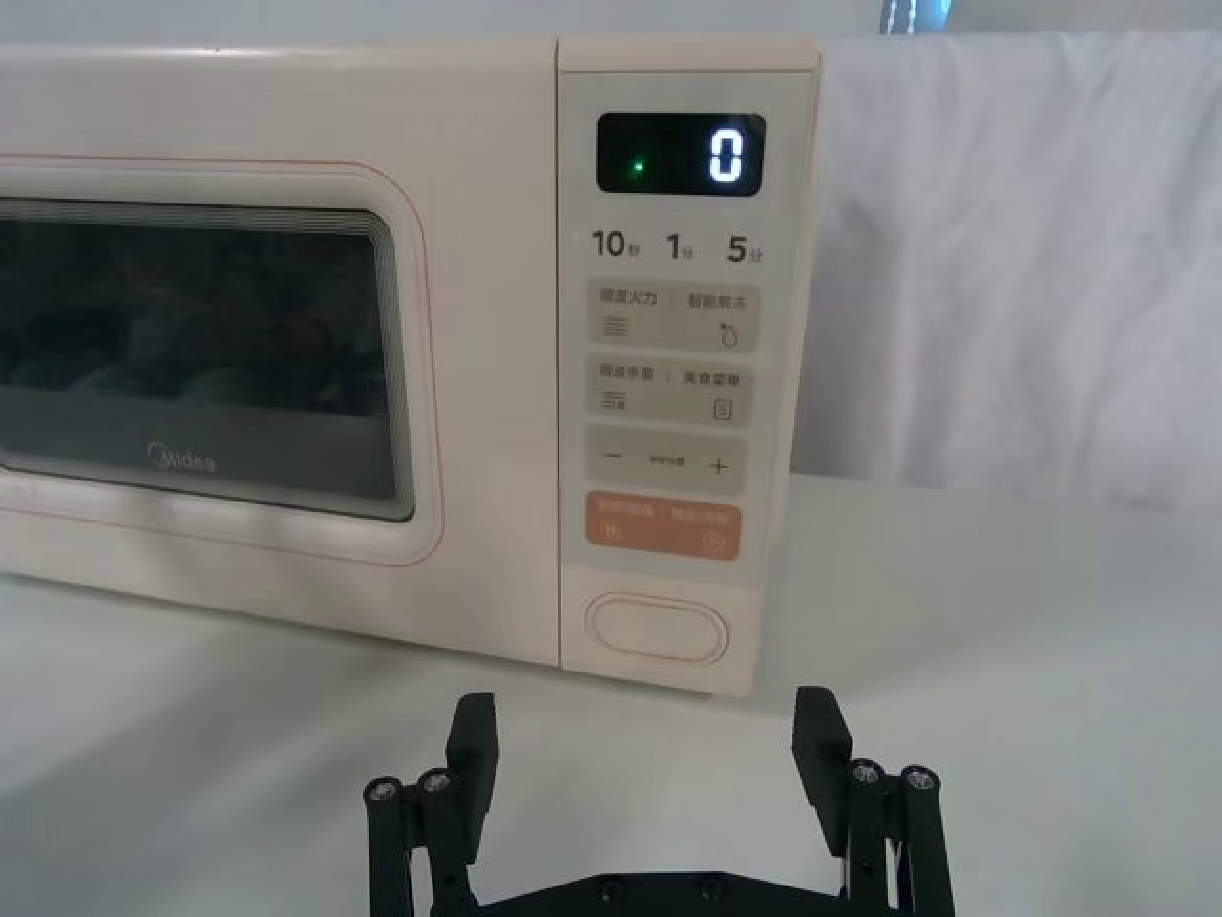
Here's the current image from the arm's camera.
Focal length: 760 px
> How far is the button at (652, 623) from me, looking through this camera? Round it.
30 centimetres
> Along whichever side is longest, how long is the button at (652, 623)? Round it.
6 centimetres
